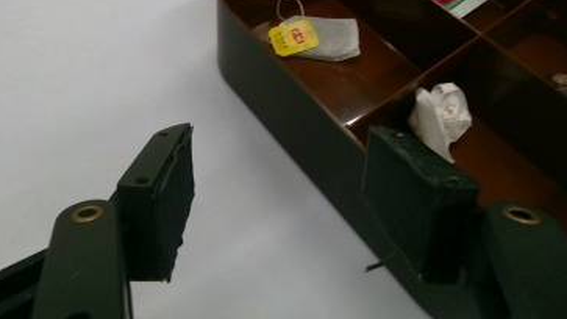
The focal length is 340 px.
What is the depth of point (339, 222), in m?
0.191
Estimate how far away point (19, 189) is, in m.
0.187
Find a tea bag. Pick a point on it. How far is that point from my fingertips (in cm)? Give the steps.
Where the fingertips would meet: pixel (279, 154), depth ≈ 11.4 cm
Tea bag: pixel (313, 38), depth ≈ 24.4 cm
Forward = object depth - fingertip depth = 24.4 - 11.4 = 13.0 cm
Right of the fingertips ≈ 3.6 cm
Down from the fingertips ≈ -7.5 cm
Distance = √(forward² + right² + down²) = √(13.0² + 3.6² + (-7.5)²) = 15.4 cm
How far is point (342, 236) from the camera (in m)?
0.188
